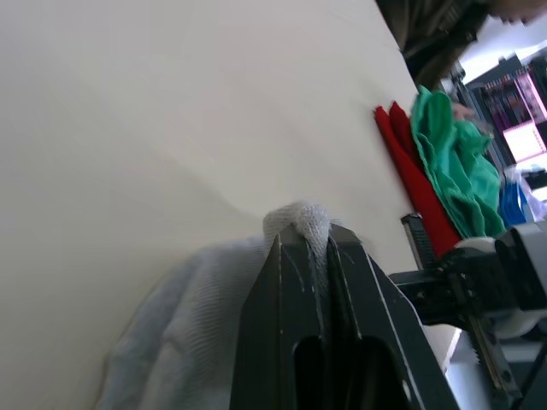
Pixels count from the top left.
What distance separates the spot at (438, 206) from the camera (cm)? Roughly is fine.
approx. 36 centimeters
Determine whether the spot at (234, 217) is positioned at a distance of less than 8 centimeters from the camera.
nope
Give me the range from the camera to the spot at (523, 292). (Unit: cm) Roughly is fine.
approx. 17 centimeters
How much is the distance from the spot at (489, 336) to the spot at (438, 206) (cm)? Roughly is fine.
approx. 21 centimeters
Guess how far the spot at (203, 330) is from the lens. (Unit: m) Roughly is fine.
approx. 0.08 meters
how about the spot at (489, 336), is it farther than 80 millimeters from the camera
yep
